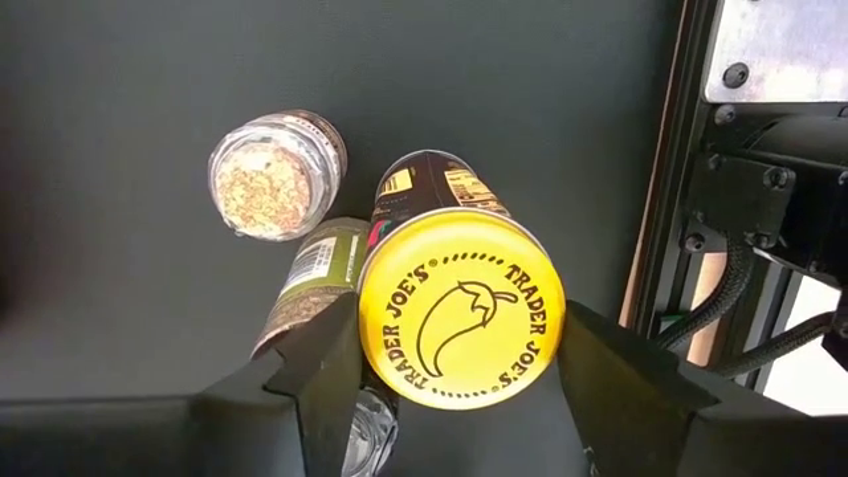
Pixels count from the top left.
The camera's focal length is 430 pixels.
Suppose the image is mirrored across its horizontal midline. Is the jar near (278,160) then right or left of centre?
Left
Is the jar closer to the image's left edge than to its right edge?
Yes
